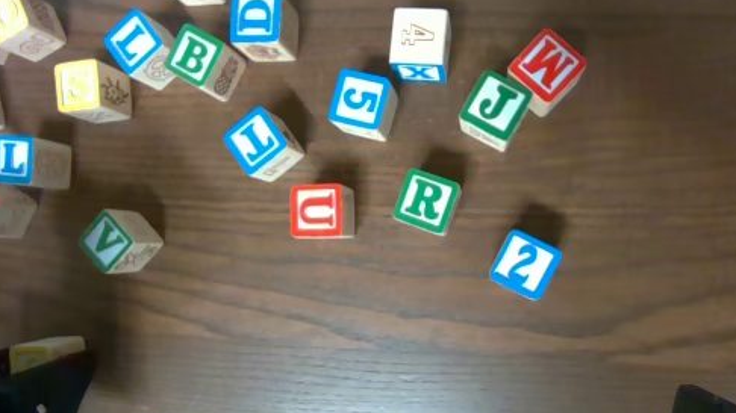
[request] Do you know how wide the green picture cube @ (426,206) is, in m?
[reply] 0.031 meters
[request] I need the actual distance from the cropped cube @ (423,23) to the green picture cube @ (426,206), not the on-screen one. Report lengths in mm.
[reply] 100 millimeters
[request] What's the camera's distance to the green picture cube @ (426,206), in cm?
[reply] 27.0 centimeters
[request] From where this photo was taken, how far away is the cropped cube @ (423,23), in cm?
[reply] 26.7 centimeters
